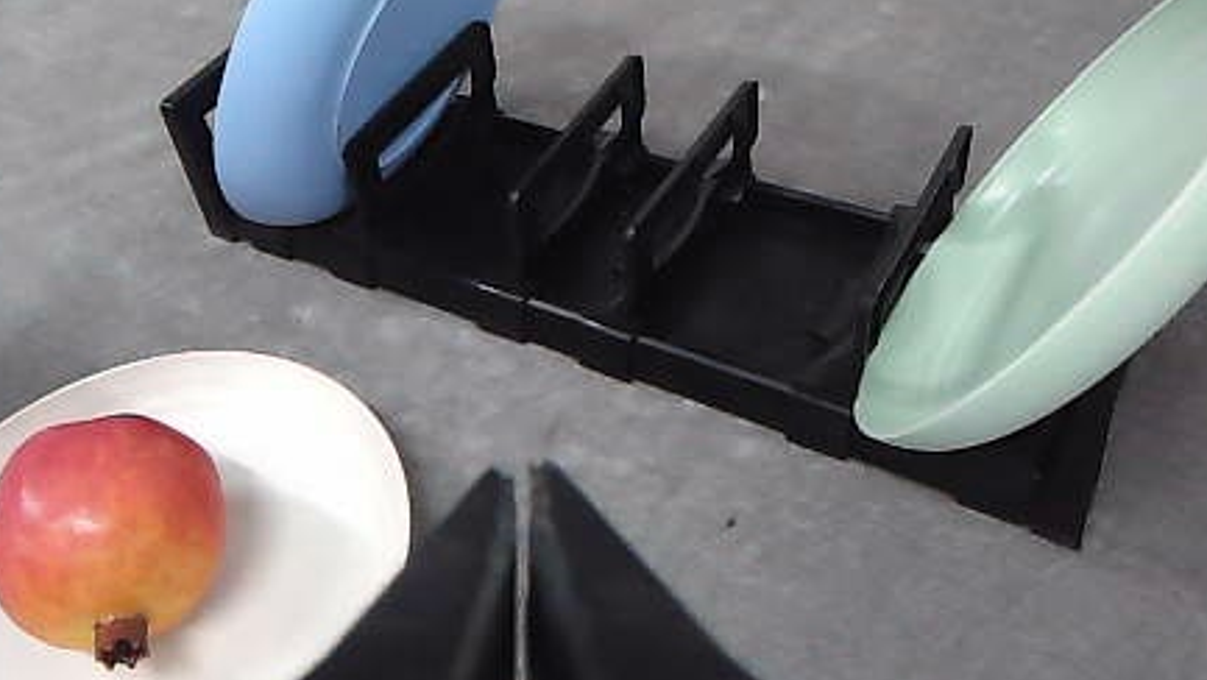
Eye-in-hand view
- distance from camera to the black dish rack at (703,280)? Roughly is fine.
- Approximately 530 mm
